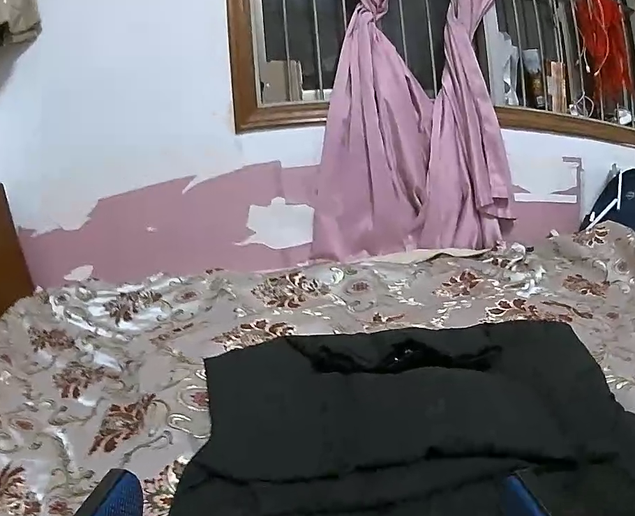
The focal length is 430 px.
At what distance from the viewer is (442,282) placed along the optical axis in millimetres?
1092

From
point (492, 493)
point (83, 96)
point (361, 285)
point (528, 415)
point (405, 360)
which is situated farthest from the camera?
point (83, 96)

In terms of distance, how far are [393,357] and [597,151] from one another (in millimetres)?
1421

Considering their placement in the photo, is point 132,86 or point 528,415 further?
point 132,86

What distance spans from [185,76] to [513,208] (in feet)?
3.79

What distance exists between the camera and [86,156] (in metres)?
1.28

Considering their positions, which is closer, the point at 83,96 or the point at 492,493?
the point at 492,493

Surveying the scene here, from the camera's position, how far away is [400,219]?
4.407 feet

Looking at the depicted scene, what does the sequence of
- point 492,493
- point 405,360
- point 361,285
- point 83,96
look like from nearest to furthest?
point 492,493
point 405,360
point 361,285
point 83,96

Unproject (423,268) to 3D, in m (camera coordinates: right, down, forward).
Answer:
(0.286, 0.024, 1.139)

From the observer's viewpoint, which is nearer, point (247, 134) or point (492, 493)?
point (492, 493)

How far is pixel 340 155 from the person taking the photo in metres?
1.31

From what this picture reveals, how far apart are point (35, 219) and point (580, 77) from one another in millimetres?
2090

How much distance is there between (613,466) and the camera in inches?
12.27

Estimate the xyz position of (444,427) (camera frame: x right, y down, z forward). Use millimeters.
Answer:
(109, 140, 333)

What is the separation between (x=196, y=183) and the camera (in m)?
1.34

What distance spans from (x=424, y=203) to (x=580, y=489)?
1.10m

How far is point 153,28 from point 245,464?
1.38 meters

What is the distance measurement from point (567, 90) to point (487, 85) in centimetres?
37.7

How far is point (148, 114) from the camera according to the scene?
1.27 metres

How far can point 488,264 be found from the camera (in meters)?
1.16

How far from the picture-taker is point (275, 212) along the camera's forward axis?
137.2 cm

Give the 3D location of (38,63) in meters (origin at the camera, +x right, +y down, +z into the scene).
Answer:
(-0.962, -0.754, 1.181)
